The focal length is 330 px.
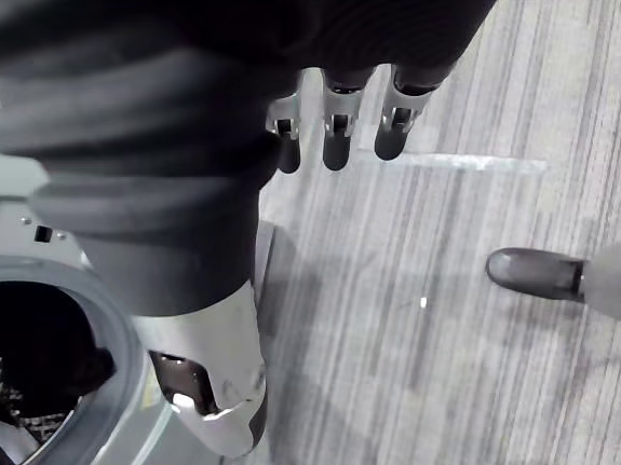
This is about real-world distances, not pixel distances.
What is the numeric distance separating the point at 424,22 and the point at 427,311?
0.543 meters

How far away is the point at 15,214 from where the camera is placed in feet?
0.963

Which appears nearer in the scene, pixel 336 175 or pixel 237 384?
pixel 237 384

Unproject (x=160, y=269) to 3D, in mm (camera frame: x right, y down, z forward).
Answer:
(-24, 6, 52)

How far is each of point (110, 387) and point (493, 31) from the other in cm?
82.4

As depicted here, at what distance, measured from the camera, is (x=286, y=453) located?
611 mm

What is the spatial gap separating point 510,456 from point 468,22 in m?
0.605

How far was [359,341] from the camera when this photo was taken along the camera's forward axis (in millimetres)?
589

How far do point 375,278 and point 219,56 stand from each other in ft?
1.890

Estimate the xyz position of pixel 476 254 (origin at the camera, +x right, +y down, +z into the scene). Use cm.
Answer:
(27.0, 3.5, 53.7)

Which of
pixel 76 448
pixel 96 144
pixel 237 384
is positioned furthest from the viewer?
pixel 76 448

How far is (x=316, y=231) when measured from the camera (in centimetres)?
66.1

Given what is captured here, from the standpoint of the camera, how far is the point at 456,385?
20.31 inches

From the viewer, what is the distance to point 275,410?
63.7 centimetres

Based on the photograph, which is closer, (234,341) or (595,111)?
(234,341)

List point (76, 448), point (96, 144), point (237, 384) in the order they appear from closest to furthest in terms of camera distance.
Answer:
point (96, 144) → point (237, 384) → point (76, 448)

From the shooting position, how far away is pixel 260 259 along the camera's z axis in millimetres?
659

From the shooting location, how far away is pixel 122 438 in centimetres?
43.0

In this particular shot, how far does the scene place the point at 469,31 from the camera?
0.251ft

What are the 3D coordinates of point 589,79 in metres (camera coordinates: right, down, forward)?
(0.429, -0.236, 0.514)

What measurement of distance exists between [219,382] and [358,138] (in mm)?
639
